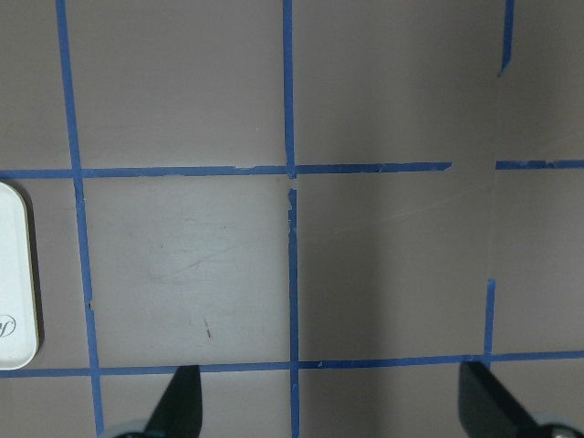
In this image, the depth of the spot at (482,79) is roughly forty-eight centimetres.
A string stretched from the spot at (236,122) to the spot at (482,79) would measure twenty-eight centimetres.
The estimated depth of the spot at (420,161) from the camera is forty-nine centimetres.
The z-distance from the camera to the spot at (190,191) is forty-eight centimetres.
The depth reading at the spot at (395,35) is forty-seven centimetres.
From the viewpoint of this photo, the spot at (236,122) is forty-seven centimetres away.
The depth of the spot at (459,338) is fifty-two centimetres.
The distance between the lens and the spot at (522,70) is forty-eight centimetres.
